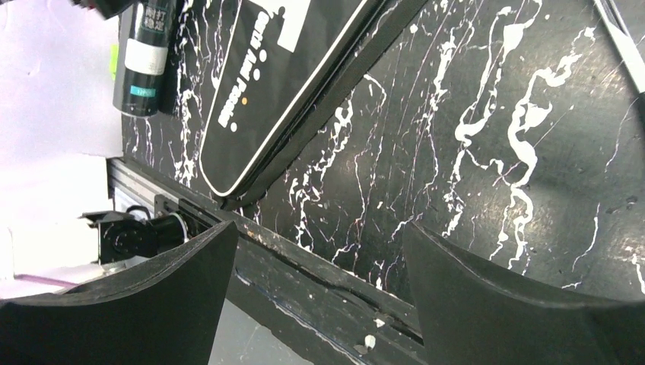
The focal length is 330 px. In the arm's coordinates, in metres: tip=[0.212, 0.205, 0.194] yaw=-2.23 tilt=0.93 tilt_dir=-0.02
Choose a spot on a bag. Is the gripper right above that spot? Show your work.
Bag: at (290, 65)
Spot straight below the gripper: (449, 183)
Offset right in the picture ≈ -0.173 m
Offset up in the picture ≈ 0.116 m
Picture right, in the arm's axes = (cos(yaw), sin(yaw)) = (cos(-2.23), sin(-2.23)) = (-0.612, -0.790)
Picture up, in the arm's axes = (-sin(yaw), cos(yaw)) = (0.790, -0.612)
Move = offset right · picture right + offset up · picture up = -0.173 · (-0.612, -0.790) + 0.116 · (0.790, -0.612) = (0.198, 0.066) m
Target = tip + move = (0.212, 0.205) + (0.198, 0.066) = (0.410, 0.271) m
Length of the move = √(0.198² + 0.066²) = 0.209 m
Lined up (within 0.02 m)? 0.209 ≥ 0.02, so no
